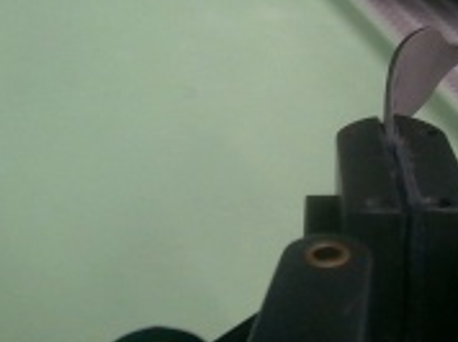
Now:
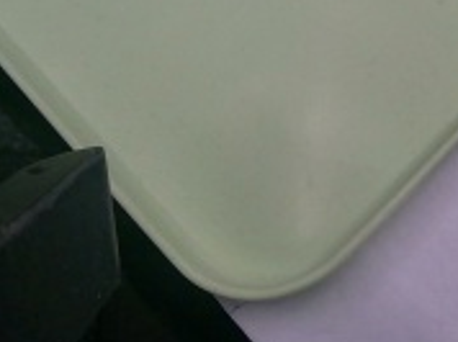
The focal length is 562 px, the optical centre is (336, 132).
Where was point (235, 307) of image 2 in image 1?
out of view
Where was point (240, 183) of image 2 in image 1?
out of view
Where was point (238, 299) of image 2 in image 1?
out of view
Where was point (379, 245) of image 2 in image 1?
out of view
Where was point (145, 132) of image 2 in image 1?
out of view
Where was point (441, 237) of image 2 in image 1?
out of view
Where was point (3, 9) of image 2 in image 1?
out of view
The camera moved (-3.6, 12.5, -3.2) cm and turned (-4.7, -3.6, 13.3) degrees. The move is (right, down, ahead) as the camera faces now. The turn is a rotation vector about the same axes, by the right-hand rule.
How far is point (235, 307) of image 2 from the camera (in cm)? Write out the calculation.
Same point in image 1: out of view, so can't triangulate
Depth ≈ 17.5 cm
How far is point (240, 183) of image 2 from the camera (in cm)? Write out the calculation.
Same point in image 1: out of view, so can't triangulate
Depth ≈ 19.3 cm
